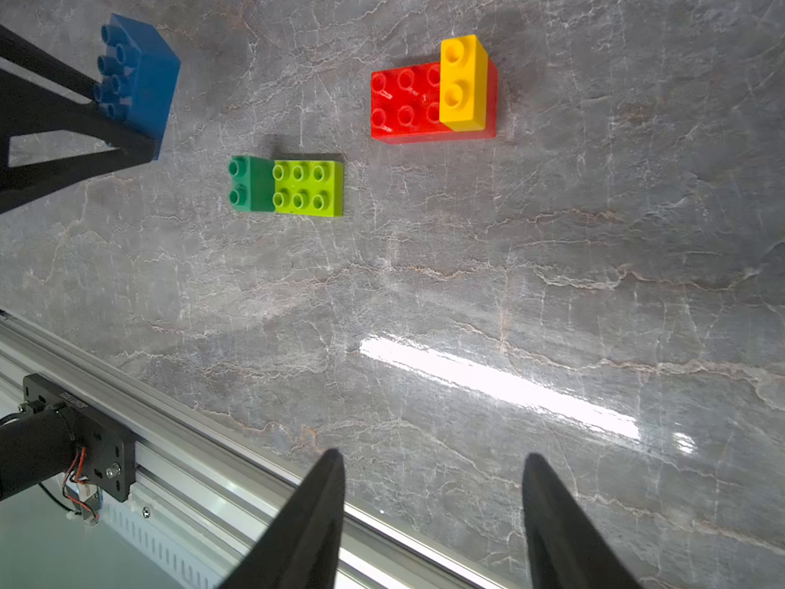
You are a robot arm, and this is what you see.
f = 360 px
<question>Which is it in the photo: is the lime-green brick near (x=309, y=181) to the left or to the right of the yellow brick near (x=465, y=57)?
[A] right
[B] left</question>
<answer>[B]</answer>
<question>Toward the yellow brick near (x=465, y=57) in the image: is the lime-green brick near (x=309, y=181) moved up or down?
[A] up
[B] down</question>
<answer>[A]</answer>
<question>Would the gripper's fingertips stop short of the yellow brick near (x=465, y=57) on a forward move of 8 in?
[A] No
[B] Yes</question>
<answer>[A]</answer>
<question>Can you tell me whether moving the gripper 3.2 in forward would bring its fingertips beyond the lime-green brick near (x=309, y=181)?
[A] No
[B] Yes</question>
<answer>[A]</answer>
